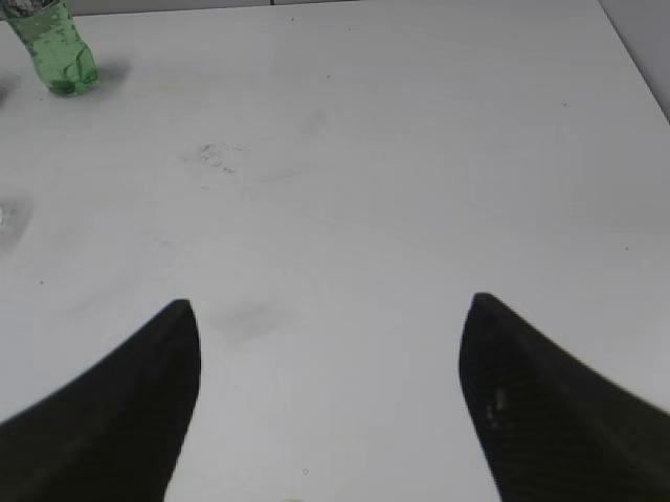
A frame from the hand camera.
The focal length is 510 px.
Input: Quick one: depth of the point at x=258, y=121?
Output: 51.5 cm
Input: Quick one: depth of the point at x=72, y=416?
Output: 7.2 cm
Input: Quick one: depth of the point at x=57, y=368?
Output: 36.5 cm
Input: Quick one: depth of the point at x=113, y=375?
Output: 8.4 cm
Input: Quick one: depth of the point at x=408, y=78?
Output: 54.1 cm
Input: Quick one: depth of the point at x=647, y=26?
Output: 53.9 cm
